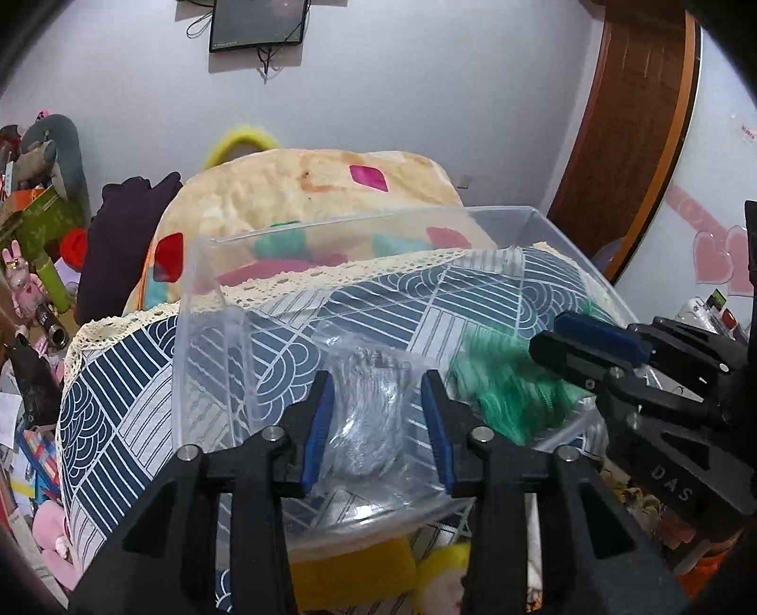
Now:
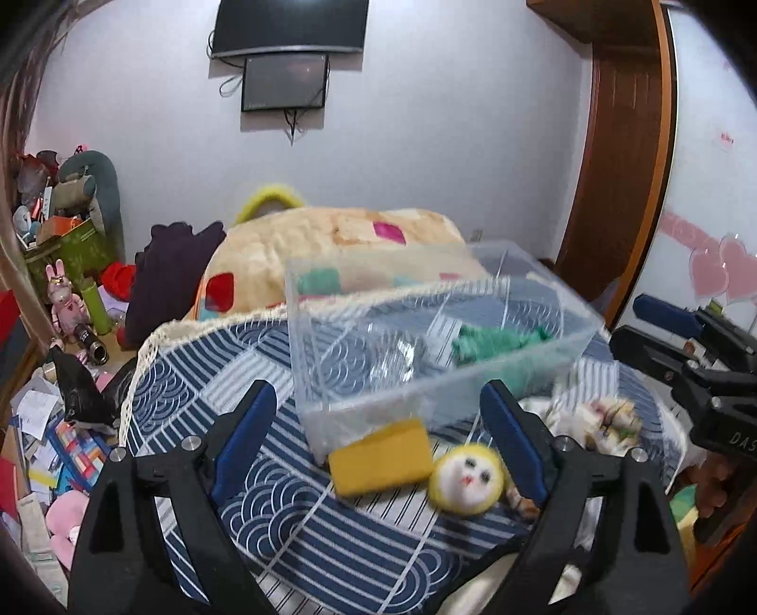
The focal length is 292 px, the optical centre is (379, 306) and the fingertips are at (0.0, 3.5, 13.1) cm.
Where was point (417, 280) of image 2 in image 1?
[401, 237]
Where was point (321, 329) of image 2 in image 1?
[261, 330]
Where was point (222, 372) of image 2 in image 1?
[140, 399]
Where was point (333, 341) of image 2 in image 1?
[277, 352]
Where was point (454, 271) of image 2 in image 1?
[448, 227]
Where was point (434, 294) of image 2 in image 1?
[423, 270]
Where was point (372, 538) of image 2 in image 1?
out of view
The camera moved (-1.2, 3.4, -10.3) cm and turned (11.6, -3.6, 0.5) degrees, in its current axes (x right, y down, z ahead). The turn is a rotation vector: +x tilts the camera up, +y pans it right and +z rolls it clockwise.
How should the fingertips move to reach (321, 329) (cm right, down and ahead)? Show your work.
In image 1: (261, 330)
Lens distortion: small
With the camera's turn undone = (261, 330) rotated by (-11.6, 3.6, -0.5) degrees = (278, 391)
Disparity in y = 391 - 329 = 62 px
Pixels from centre = 391 - 306 = 85 px
Depth = (focal length * move down - pixels from centre * move ahead) / disparity = (292 * 3.4 - 85 * (-10.3)) / 62 = (992.8 - (-875.5)) / 62 = 1868.3 / 62 = 30.1 cm
Right of the camera = (x - centre x) * depth / focal length = (321 - 379) * 30.1 / 292 = -6.0 cm
Down from the camera = (y - centre y) * depth / focal length = (329 - 306) * 30.1 / 292 = 2.4 cm
From the fingertips = (right, down, depth) - fingertips = (-6.0, 2.4, 30.1) - (0.0, 3.5, 13.1) = (-6.0, -1.1, 17.0) cm
If I closed now, would that point be between the fingertips? no
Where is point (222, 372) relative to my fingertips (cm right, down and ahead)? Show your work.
In image 1: (140, 399)
Lens distortion: too large to triangulate
Depth ~ 24.4 cm
Right of the camera ~ -14.9 cm
Down from the camera ~ 6.3 cm
From the fingertips = (right, down, depth) - fingertips = (-14.9, 6.3, 24.4) - (0.0, 3.5, 13.1) = (-14.9, 2.8, 11.3) cm
If I closed now, would that point be between the fingertips? no
